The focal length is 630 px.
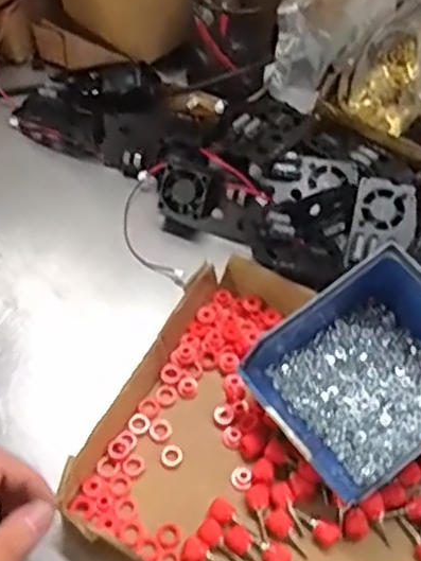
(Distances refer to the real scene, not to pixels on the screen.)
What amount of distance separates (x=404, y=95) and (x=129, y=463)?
43.4cm

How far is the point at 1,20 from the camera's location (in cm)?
65.1

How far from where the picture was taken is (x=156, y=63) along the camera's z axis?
26.30 inches

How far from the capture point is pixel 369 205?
56.0 cm

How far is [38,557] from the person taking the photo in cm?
38.4

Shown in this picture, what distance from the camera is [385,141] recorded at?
1.989ft

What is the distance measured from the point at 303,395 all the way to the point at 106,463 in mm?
148

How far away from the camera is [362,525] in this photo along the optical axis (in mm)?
408

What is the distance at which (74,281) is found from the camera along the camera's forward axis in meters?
0.537

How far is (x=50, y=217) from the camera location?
0.569 m

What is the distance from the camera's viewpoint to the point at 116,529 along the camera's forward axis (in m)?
0.399

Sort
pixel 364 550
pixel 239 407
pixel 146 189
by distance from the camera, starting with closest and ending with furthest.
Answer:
pixel 364 550 < pixel 239 407 < pixel 146 189

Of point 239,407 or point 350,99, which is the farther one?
point 350,99

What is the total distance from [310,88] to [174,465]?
395 mm

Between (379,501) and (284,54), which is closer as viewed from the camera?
(379,501)

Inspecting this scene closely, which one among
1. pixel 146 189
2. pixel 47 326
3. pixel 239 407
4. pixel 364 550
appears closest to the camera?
pixel 364 550

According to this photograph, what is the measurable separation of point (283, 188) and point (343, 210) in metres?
0.056

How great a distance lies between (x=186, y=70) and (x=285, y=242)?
26.7cm

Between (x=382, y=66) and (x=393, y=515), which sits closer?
(x=393, y=515)

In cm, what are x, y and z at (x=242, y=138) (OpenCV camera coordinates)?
(2.7, -11.9, 55.7)

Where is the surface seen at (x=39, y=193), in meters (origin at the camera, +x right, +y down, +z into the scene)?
(-0.156, -0.077, 0.583)

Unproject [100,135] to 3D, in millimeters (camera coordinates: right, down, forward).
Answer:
(-102, -132, 599)

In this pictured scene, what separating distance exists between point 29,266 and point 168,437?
19.8cm
